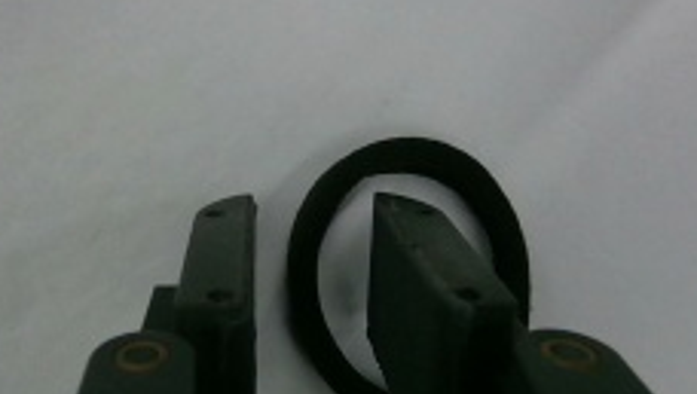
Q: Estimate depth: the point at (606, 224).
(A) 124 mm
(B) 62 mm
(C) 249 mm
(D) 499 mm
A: (A) 124 mm
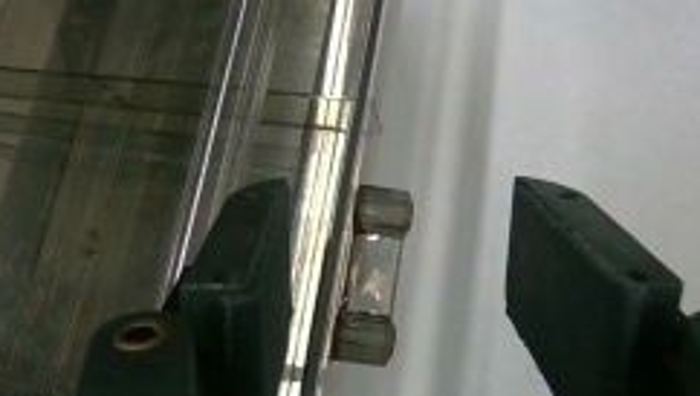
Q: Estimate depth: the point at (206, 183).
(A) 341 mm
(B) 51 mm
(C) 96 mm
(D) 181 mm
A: (C) 96 mm
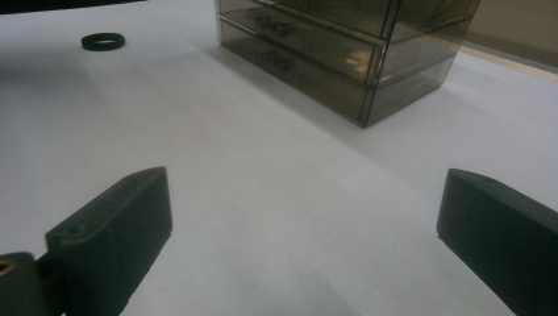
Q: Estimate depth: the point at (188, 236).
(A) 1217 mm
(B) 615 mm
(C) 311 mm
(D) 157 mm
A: (D) 157 mm
